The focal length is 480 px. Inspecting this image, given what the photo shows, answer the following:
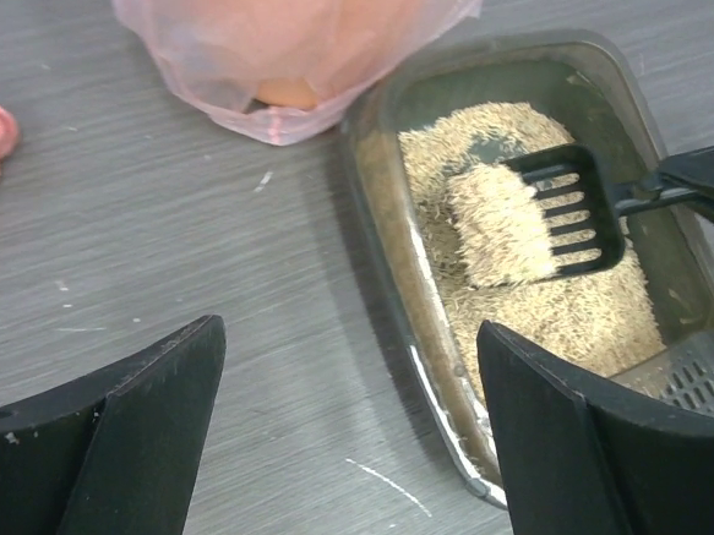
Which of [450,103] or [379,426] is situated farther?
[450,103]

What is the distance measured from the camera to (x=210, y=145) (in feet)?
1.424

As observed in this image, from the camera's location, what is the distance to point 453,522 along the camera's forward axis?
36.7 centimetres

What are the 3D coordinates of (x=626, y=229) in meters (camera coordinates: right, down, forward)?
(0.245, -0.035, 0.435)

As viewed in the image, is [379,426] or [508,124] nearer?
[379,426]

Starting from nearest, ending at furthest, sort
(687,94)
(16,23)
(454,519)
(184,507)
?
(184,507)
(454,519)
(16,23)
(687,94)

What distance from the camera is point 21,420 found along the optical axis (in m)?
0.068

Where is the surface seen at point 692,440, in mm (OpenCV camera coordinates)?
(39, 20, 55)

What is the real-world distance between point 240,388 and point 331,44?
263 millimetres

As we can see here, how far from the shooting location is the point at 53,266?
38.6cm

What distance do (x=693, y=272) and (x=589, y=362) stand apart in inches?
4.35

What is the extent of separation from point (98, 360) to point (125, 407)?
1.080 ft

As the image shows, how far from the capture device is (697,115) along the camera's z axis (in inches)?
20.24

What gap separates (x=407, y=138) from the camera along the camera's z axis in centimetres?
44.8

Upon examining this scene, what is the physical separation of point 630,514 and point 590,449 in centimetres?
1.2

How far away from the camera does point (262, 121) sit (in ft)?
1.408

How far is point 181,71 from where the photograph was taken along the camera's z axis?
35.3 centimetres
